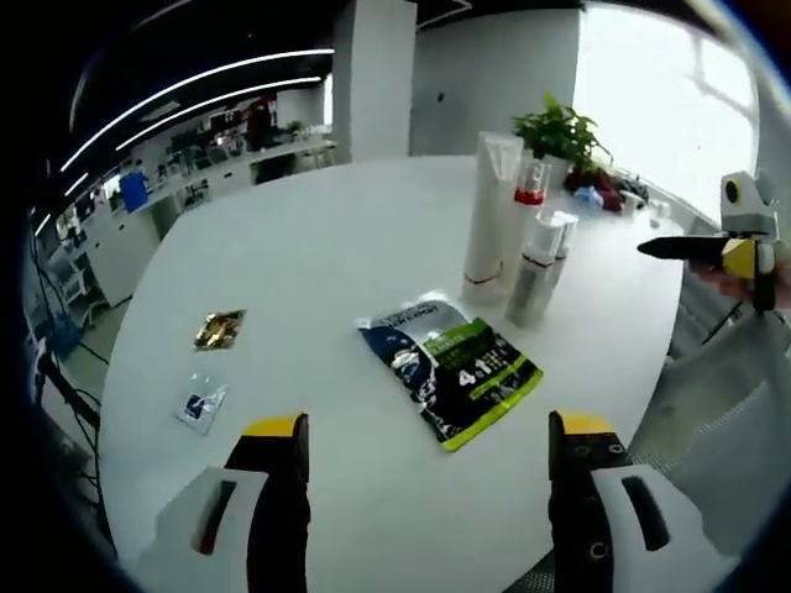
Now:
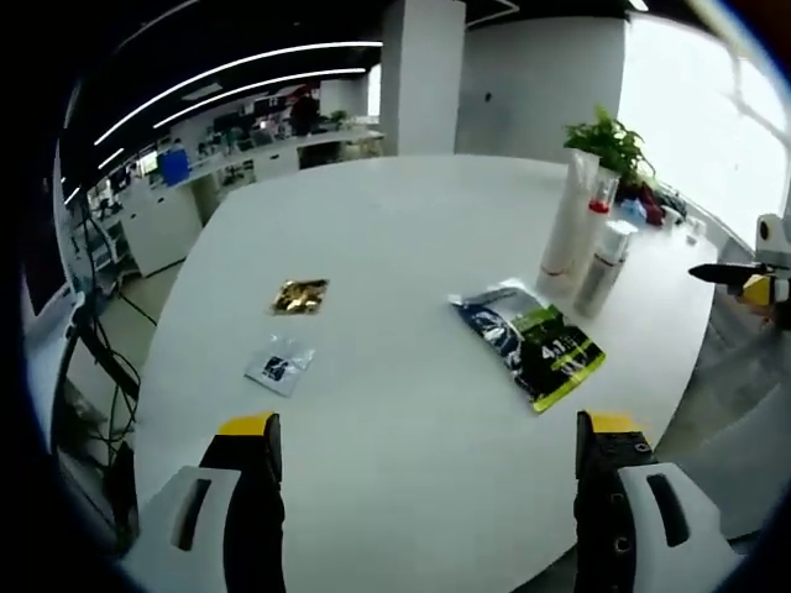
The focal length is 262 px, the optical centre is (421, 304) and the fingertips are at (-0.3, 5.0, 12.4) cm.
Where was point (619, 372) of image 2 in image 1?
[563, 389]
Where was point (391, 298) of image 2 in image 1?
[301, 326]
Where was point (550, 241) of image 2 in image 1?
[470, 244]
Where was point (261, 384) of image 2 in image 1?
[184, 423]
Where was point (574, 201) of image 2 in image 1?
[492, 194]
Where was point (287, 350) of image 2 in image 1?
[204, 388]
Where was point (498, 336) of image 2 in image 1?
[408, 362]
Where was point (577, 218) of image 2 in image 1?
[500, 213]
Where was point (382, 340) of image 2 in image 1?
[287, 373]
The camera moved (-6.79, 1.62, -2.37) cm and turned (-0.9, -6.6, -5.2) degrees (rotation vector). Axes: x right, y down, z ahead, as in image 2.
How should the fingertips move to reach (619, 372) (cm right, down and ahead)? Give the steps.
Match in image 1: (563, 389)
Lens distortion: too large to triangulate
Depth by eye ≈ 22.1 cm
Right of the camera ≈ 22.0 cm
Down from the camera ≈ 7.5 cm
Offset = (right, down, depth) - fingertips = (22.0, 7.5, 22.1) - (-0.3, 5.0, 12.4) = (22.3, 2.5, 9.7) cm
Between the fingers? no
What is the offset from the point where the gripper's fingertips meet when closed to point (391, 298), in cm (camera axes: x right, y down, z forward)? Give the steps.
Match in image 1: (301, 326)
Lens distortion: too large to triangulate
Depth by eye ≈ 29.9 cm
Right of the camera = (x - centre x) × depth / focal length = (391 - 421) × 29.9 / 262 = -3.4 cm
Down from the camera = (y - centre y) × depth / focal length = (298 - 304) × 29.9 / 262 = -0.7 cm
Offset = (right, down, depth) - fingertips = (-3.4, -0.7, 29.9) - (-0.3, 5.0, 12.4) = (-3.1, -5.7, 17.5) cm
Between the fingers? no
